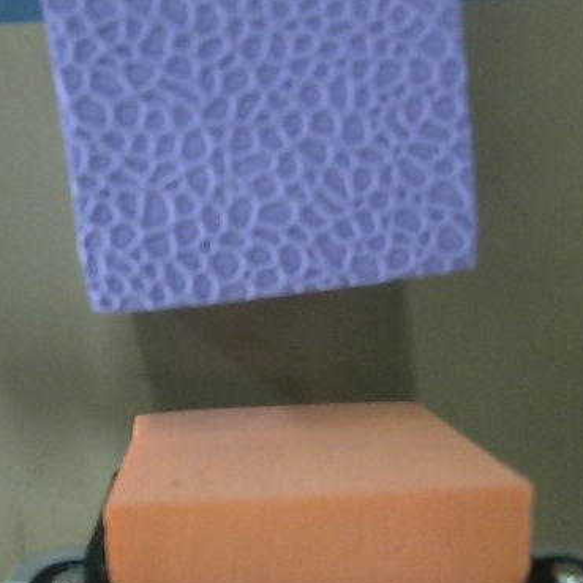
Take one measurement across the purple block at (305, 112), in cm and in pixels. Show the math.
Physical size: about 5.7 cm
Opposite edges: (64, 132), (469, 99)
Size in the image = sqrt((469 - 64)^2 + (132 - 99)^2) = 406 px
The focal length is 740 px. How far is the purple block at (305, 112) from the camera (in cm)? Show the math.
Depth = focal length * physical size / size in the image = 740 * 5.7 / 406 = 10.4 cm
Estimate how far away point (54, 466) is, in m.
0.18
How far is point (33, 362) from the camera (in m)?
0.17
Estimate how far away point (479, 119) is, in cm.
17.0
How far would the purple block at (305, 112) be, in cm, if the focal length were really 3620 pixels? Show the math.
Depth = focal length * physical size / size in the image = 3620 * 5.7 / 406 = 50.8 cm
